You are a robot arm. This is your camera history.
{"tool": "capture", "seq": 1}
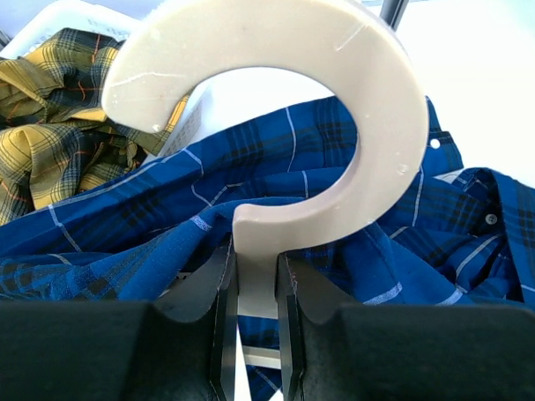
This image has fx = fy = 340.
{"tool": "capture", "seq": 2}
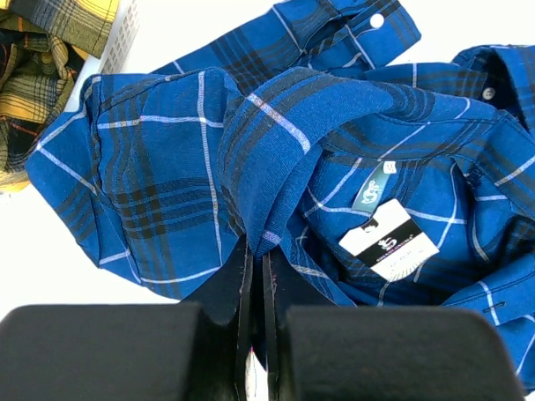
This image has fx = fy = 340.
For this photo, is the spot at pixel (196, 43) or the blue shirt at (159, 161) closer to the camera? The blue shirt at (159, 161)
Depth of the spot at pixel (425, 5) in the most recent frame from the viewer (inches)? 15.1 inches
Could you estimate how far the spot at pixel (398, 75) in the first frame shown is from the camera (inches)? 3.0 inches
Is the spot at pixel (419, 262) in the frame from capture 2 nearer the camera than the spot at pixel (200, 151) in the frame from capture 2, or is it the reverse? The spot at pixel (200, 151) in the frame from capture 2
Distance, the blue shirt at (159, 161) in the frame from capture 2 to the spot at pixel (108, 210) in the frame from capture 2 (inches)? 2.3 inches
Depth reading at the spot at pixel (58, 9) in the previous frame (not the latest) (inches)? 17.2 inches
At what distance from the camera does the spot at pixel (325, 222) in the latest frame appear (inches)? 9.0 inches
